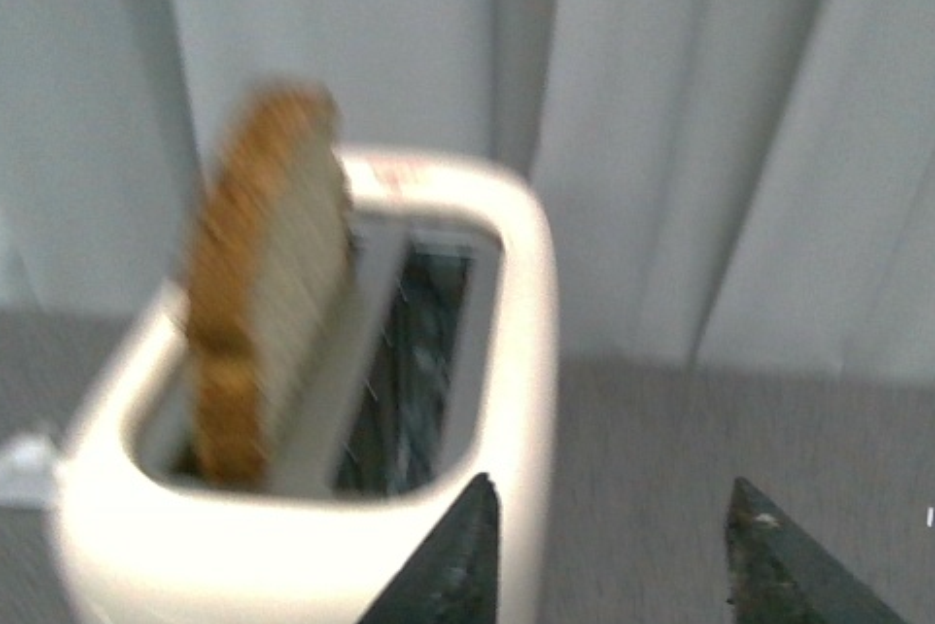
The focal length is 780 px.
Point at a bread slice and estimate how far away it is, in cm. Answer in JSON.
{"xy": [263, 273], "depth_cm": 16.8}
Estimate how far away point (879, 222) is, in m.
0.42
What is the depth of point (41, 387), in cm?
45.1
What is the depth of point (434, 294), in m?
0.29
